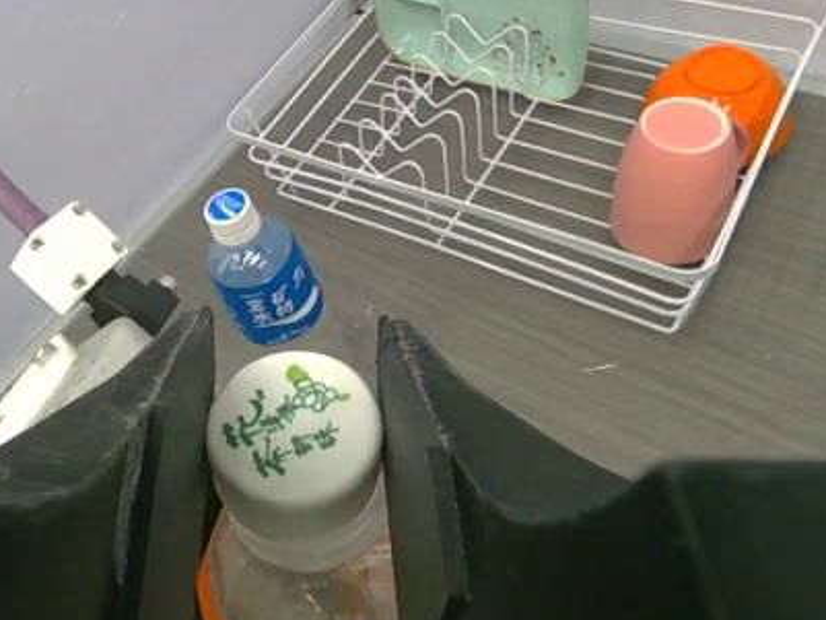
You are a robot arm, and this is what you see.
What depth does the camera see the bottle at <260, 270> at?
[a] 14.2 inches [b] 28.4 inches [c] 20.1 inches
c
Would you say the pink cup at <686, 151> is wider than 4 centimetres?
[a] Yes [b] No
a
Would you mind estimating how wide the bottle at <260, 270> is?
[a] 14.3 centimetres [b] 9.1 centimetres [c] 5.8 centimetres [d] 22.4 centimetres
c
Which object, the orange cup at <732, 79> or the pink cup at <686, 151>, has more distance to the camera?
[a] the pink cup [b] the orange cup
b
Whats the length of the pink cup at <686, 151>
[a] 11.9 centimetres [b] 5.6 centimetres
a
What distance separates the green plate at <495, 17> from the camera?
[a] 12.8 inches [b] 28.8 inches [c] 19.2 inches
b
